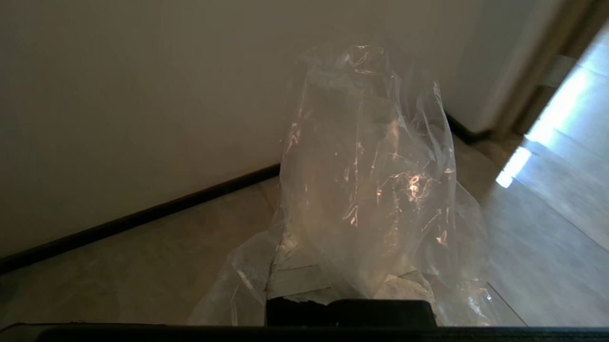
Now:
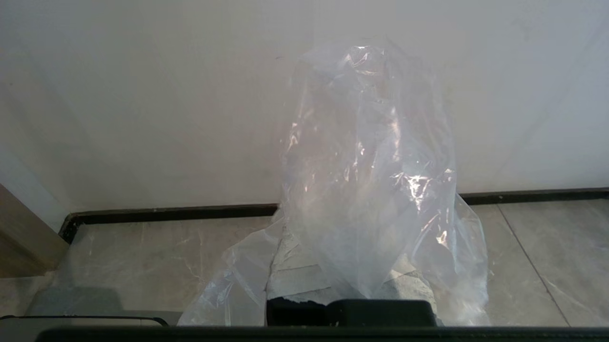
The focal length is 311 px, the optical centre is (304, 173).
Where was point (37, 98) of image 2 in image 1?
[22, 95]
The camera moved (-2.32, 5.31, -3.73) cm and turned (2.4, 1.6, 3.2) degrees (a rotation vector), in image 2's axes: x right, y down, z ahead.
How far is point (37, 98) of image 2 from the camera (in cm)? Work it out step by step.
In image 1: (22, 95)
Lens distortion: small
With the camera's turn undone = (22, 95) rotated by (-2.4, -1.6, -3.2) degrees = (5, 123)
Shift in x = 5 - 37 = -32 px
Pixels from centre = 5 - 304 = -299 px
Depth = (focal length * move right - pixels from centre * move ahead) / shift = (311 * (-2.32) - (-299) * (-3.73)) / (-32) = (-721.52 - 1115.27) / (-32) = -1836.79 / (-32) = 57.4 cm
